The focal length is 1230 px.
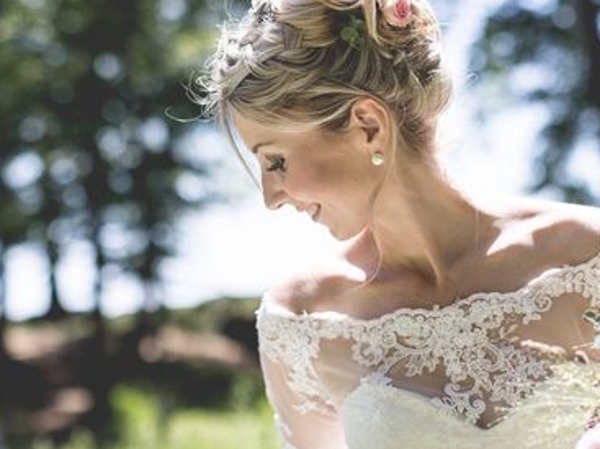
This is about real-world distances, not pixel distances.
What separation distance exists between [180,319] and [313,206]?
21481 millimetres

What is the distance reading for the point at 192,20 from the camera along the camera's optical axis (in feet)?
62.7

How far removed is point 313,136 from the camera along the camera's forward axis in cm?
296

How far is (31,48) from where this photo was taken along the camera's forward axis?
63.8ft

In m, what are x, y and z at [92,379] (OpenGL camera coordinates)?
(-3.02, -2.26, -18.29)

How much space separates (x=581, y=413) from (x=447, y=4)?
11034mm

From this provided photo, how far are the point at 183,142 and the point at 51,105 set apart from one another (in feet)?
8.28

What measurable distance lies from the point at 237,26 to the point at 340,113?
374 mm

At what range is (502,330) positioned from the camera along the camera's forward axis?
3052 millimetres

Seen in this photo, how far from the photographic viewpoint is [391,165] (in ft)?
10.3

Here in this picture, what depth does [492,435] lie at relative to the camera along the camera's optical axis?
2.94 meters

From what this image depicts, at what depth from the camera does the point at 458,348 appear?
3.07 m

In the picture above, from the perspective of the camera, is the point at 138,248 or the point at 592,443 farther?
the point at 138,248

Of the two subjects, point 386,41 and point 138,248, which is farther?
point 138,248

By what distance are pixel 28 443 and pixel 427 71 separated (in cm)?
1562

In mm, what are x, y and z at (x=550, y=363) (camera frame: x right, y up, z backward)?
(610, -340, -2984)

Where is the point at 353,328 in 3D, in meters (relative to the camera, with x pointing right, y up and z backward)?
(0.14, -0.27, -3.19)

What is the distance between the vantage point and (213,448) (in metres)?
13.8

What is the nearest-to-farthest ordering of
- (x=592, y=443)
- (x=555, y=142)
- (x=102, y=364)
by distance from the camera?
(x=592, y=443) → (x=555, y=142) → (x=102, y=364)

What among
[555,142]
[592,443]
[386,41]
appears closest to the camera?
[592,443]

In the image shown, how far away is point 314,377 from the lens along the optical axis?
328cm

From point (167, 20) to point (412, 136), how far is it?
54.7ft
